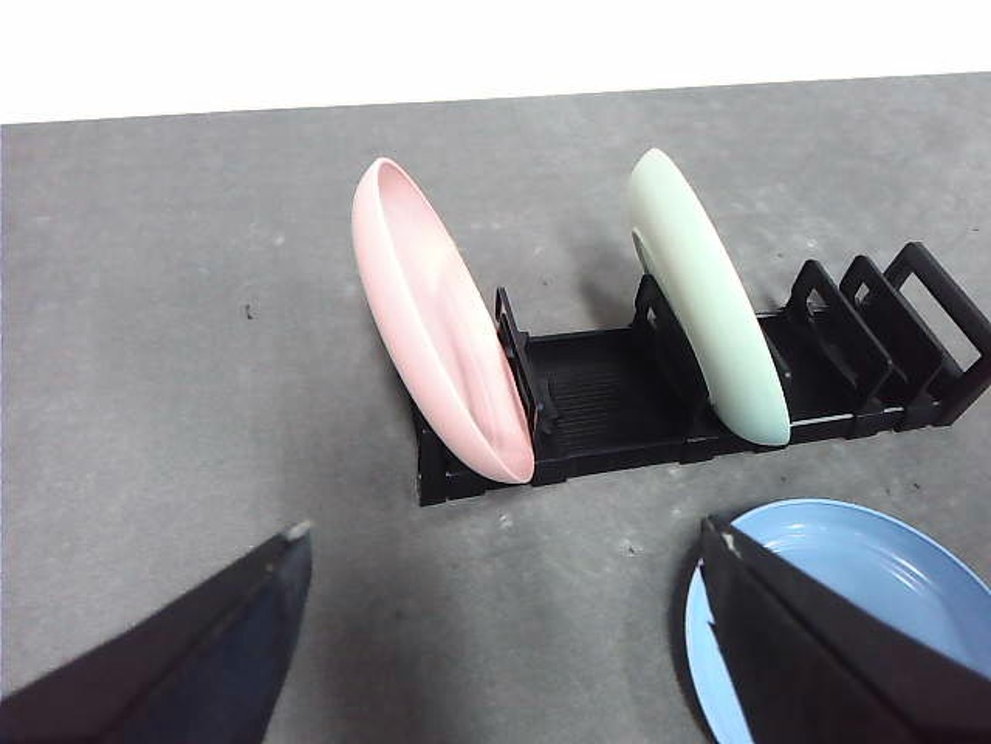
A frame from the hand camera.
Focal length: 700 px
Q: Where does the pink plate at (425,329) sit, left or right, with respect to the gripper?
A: left
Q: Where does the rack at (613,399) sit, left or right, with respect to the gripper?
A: right
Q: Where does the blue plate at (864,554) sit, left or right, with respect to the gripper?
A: right
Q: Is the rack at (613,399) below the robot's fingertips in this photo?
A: no
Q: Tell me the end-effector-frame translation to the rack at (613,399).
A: right 2.9 inches, down 4.8 inches and forward 14.1 inches
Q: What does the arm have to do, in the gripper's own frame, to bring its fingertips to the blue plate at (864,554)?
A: right 8.7 inches, down 7.4 inches and forward 10.5 inches
